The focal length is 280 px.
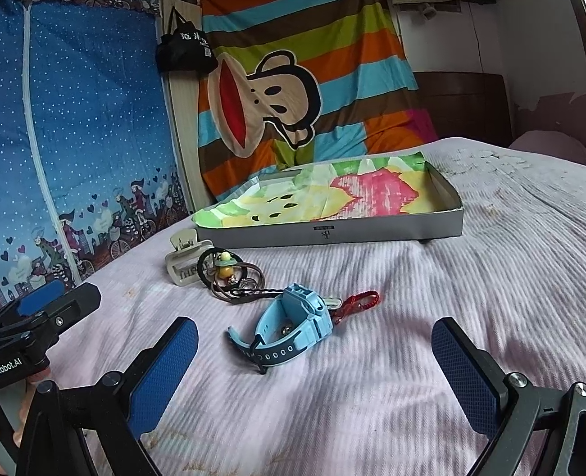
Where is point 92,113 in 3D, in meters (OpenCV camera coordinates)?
(-0.771, -0.467, 0.765)

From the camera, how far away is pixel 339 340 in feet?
0.659

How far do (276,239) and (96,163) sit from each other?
0.912 metres

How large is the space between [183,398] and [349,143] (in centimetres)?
136.0

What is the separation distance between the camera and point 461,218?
0.881 ft

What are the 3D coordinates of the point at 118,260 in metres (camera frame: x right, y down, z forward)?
(-0.252, 0.031, 0.341)

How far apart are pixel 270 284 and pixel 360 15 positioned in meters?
1.791

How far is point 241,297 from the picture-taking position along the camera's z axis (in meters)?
0.267

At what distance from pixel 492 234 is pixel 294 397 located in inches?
9.84

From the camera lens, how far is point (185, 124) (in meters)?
1.391

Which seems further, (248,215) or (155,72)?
(155,72)

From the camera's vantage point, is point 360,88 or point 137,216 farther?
point 360,88

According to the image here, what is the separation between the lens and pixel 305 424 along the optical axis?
137 mm

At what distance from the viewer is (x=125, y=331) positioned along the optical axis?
9.06 inches

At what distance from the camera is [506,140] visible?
4.213 feet

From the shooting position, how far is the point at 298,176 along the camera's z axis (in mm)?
547

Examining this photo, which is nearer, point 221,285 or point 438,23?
point 221,285

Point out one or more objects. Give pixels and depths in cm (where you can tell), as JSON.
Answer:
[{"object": "light blue watch", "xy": [293, 321]}, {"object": "red cord charm", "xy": [361, 301]}, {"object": "shallow grey tray", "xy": [337, 232], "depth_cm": 31.0}]
